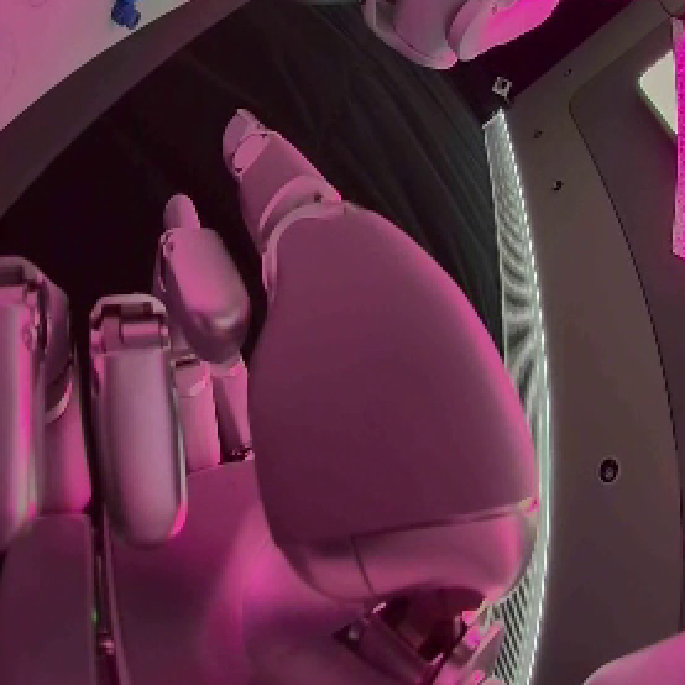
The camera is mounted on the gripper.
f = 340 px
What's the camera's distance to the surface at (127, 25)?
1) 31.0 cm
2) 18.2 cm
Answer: 2
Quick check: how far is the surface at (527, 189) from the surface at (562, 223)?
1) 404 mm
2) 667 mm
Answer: 1
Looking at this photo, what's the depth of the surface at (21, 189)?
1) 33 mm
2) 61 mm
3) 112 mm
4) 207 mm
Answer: 4
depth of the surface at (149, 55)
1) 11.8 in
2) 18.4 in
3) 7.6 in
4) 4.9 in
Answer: 1
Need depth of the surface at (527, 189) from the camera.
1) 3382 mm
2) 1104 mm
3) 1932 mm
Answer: 3
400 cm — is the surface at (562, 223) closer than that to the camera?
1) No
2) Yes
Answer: 2
